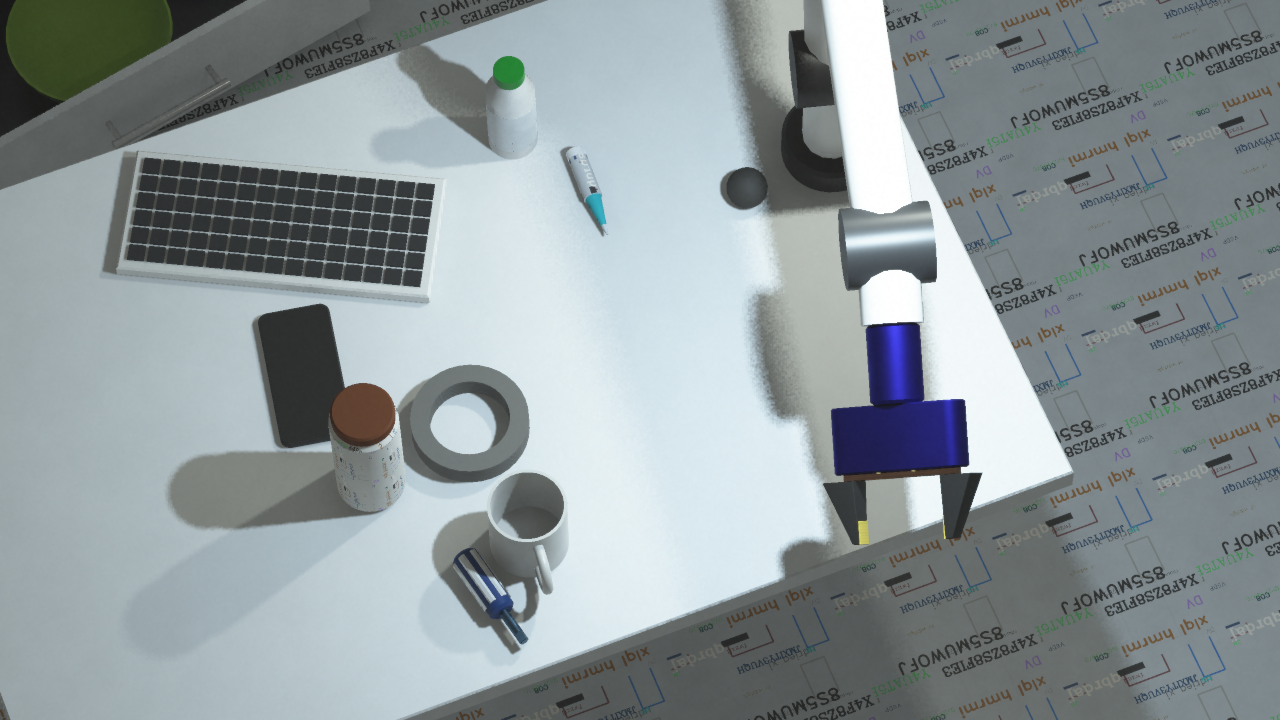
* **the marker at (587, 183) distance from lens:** 16.1ft
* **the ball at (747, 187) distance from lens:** 16.0ft
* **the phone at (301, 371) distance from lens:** 15.8ft
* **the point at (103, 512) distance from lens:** 15.6ft
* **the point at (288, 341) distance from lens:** 15.9ft
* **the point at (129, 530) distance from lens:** 15.6ft
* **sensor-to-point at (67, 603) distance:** 15.5ft
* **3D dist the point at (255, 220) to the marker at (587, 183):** 1.0ft
